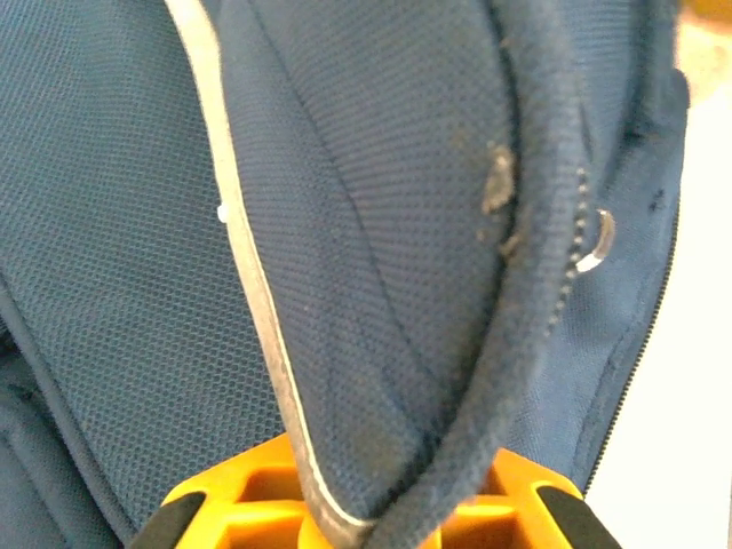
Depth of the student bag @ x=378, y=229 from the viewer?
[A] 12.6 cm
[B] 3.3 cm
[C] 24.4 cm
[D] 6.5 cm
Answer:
[D]
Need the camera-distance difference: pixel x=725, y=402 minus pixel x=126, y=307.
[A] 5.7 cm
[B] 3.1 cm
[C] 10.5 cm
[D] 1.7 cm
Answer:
[C]
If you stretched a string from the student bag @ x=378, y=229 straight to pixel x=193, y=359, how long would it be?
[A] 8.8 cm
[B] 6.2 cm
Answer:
[A]
